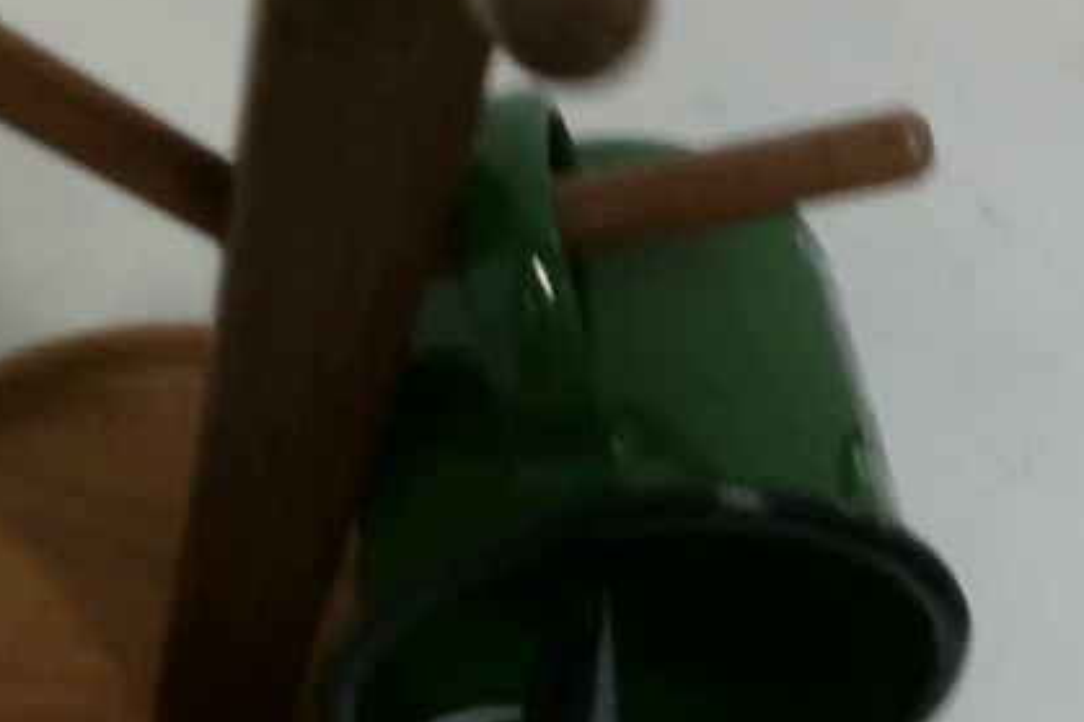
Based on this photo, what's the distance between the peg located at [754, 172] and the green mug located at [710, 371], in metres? About 0.026 m, straight-line.
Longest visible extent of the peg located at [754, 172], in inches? Roughly 1.8 in at its longest.
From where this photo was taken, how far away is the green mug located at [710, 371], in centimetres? 19.5 cm.
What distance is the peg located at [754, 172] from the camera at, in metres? About 0.183 m from the camera.
